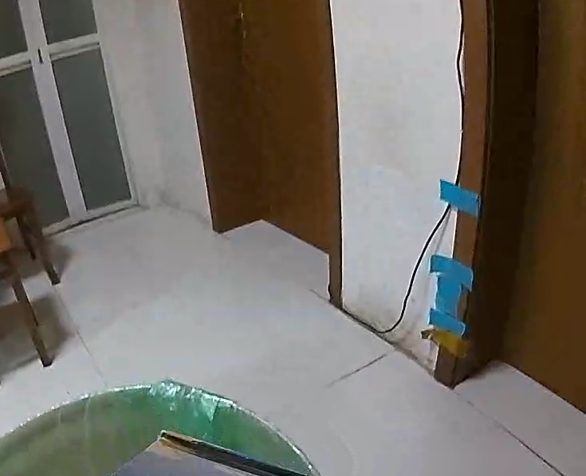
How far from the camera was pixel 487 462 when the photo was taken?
1.057 m

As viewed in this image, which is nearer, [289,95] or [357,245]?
[357,245]

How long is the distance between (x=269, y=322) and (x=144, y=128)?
1489 millimetres

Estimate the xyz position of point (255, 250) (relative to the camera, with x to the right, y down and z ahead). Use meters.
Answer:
(-0.161, 0.055, 2.126)

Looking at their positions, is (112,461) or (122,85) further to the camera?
(122,85)

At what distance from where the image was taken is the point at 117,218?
8.605 feet

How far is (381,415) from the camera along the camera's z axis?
4.036 ft

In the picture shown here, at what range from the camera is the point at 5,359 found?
4.911ft

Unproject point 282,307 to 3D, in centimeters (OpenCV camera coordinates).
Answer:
(-3.6, 24.3, 171.6)

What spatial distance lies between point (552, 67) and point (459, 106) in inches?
11.33

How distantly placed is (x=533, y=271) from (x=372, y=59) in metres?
0.697

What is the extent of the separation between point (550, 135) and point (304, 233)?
4.048 ft

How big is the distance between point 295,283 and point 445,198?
2.734ft

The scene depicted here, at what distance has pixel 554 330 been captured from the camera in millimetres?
1224

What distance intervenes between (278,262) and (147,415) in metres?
1.713

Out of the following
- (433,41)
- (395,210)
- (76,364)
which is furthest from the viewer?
(76,364)

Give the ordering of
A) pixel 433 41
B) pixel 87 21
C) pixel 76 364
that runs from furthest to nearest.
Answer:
1. pixel 87 21
2. pixel 76 364
3. pixel 433 41

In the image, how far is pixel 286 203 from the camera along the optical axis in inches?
86.69

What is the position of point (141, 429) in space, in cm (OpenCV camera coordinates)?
(-10.3, 12.8, 30.4)

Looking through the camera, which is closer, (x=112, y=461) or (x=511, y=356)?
(x=112, y=461)

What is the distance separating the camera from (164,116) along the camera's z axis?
2444 mm

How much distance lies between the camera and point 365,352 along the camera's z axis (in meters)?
1.464

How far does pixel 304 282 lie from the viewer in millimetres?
1857
